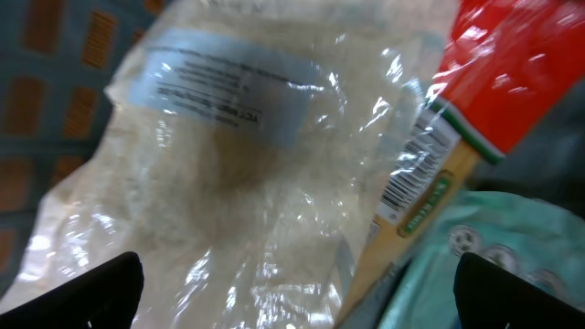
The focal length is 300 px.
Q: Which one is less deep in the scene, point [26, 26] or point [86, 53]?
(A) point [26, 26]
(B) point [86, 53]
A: A
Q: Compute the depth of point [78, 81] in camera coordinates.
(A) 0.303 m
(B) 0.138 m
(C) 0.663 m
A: B
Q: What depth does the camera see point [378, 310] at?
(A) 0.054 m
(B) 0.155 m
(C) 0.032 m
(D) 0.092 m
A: B
